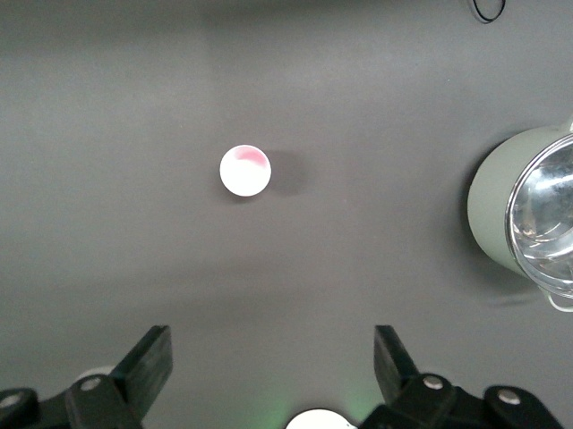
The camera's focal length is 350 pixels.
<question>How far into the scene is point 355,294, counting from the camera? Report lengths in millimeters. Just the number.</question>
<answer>646</answer>
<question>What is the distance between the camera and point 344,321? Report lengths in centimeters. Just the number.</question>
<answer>65.8</answer>
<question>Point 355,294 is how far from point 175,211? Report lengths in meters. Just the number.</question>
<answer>0.364</answer>
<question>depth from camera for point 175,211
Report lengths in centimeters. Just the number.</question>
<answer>61.7</answer>
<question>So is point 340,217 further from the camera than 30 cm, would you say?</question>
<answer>Yep.</answer>
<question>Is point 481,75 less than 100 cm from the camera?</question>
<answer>Yep.</answer>
